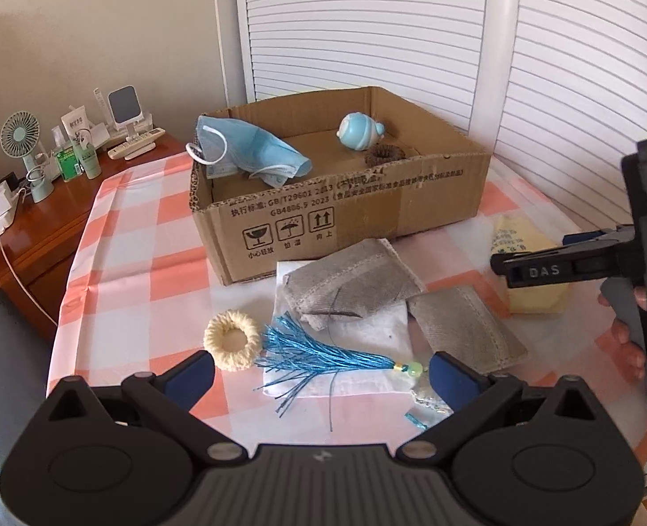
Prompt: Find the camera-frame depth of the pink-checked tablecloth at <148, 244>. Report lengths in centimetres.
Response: 30.7 cm.

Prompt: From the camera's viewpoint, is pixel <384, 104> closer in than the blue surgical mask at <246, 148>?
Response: No.

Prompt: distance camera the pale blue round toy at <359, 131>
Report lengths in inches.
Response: 14.4 in.

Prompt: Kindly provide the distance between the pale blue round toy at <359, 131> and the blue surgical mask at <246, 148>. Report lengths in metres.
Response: 0.132 m.

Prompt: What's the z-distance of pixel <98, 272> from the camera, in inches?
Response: 10.9 in.

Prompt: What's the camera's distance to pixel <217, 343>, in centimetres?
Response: 21.5 cm.

